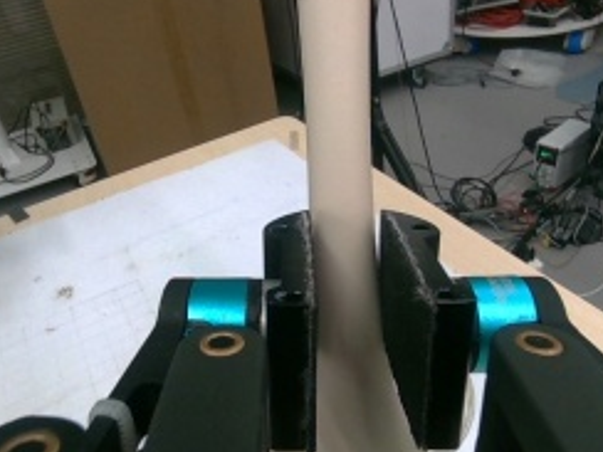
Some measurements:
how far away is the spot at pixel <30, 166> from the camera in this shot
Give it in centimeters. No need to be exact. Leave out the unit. 218
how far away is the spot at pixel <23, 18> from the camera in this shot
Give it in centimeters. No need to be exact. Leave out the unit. 249
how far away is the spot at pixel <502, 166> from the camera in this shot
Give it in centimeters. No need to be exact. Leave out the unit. 188
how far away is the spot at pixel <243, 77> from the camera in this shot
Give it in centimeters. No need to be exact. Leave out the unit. 213
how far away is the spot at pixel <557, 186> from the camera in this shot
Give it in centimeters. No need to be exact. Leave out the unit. 167
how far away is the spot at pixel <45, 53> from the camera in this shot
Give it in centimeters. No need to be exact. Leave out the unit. 260
